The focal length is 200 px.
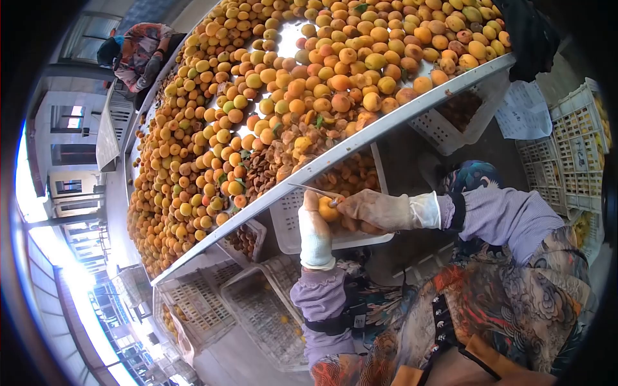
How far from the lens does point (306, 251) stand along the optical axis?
0.309 metres

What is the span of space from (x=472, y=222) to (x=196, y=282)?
1086mm

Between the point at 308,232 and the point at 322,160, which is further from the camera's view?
the point at 322,160

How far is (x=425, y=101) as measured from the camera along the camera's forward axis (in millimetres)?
278

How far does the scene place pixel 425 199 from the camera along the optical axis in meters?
0.257

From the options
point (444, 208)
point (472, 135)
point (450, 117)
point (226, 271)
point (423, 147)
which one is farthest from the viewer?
point (226, 271)

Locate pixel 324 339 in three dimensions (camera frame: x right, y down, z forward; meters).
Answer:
(0.013, 0.245, 0.279)

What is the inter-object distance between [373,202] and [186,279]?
0.916 metres

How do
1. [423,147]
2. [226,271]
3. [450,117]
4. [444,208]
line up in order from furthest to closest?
[226,271] > [423,147] > [450,117] > [444,208]

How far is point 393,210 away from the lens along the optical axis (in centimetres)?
26.5

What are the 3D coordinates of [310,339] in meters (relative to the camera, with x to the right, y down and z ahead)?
(-0.012, 0.255, 0.287)

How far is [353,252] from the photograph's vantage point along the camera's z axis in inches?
25.48

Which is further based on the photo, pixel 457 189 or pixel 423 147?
pixel 423 147

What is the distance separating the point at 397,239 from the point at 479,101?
0.687 m

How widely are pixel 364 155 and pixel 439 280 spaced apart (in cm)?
51.8

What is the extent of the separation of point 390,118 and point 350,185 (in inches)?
15.67

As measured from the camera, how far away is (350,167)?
733 mm

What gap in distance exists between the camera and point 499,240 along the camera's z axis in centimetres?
20.1

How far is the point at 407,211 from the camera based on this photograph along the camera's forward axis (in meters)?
0.260

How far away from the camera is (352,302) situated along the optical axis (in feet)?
1.262

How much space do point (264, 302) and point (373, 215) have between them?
89.7 cm

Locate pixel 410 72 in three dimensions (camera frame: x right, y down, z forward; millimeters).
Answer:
(191, -258, 313)
